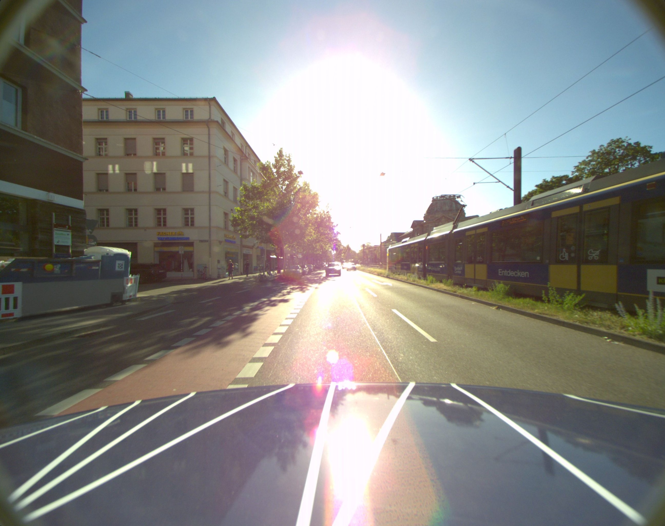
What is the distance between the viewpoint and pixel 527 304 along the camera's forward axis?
6837mm

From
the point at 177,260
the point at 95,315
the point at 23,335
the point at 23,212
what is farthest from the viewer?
the point at 177,260

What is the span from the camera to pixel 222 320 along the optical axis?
719 cm

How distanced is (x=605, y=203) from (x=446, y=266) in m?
7.51

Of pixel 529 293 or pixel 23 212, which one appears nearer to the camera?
pixel 529 293

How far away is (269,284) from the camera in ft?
64.0

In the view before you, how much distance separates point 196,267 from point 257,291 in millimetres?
12206

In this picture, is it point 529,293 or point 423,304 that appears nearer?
point 529,293

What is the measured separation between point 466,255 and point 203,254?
22087 millimetres

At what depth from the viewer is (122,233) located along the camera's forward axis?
22510mm

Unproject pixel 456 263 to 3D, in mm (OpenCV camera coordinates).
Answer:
(6030, -82, 11452)

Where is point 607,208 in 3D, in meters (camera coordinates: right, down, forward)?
(6.05, -1.25, 5.16)

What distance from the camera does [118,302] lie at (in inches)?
363

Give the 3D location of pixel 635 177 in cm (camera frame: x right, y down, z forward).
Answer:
(629, -182, 486)

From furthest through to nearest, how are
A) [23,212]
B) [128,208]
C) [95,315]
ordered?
[128,208], [23,212], [95,315]

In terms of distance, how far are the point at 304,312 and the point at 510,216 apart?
7.99 metres

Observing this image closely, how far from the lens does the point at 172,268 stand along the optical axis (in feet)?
77.6

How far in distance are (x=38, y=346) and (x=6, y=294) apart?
8.41 ft

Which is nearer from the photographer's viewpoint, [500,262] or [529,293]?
[529,293]

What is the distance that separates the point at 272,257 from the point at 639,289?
136 feet

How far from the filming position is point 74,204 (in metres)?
10.2

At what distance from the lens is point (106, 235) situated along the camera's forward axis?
22.5 metres

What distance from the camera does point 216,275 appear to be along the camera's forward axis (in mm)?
22542
